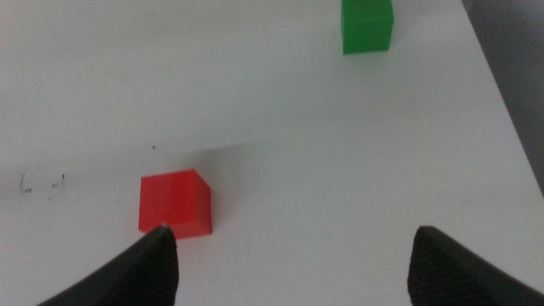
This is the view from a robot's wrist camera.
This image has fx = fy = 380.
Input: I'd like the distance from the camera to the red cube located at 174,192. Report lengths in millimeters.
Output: Approx. 338 millimetres.
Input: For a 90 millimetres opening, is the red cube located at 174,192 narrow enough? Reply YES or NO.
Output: YES.
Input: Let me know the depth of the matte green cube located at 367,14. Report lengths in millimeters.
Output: Approx. 391 millimetres.
